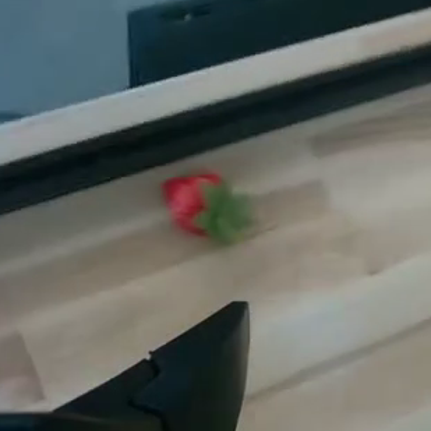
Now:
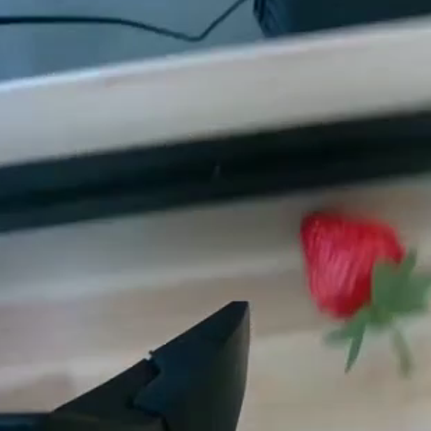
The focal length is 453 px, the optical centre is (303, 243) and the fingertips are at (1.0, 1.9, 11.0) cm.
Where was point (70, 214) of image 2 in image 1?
[8, 205]
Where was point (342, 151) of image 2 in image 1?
[176, 135]
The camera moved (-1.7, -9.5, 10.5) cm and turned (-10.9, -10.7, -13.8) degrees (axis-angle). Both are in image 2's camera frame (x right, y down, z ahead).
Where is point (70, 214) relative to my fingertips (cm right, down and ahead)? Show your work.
Same point in image 1: (8, 205)
Lens distortion: small
Corrected for the turn = (8, 205) rotated by (10.9, 10.7, 13.8) degrees = (132, 67)
Parallax in y = 67 - 214 = -147 px
Pixels from centre = 67 - 243 = -176 px
Depth = (focal length * move down - pixels from centre * move ahead) / parallax = (453 * (-9.5) - (-176) * 10.5) / (-147) = (-4303.5 - (-1848)) / (-147) = -2455.5 / (-147) = 16.7 cm
Right of the camera = (x - centre x) * depth / focal length = (70 - 303) * 16.7 / 453 = -8.6 cm
Down from the camera = (y - centre y) * depth / focal length = (214 - 243) * 16.7 / 453 = -1.1 cm
From the fingertips = (right, down, depth) - fingertips = (-8.6, -1.1, 16.7) - (1.0, 1.9, 11.0) = (-9.6, -3.0, 5.7) cm
Between the fingers? no
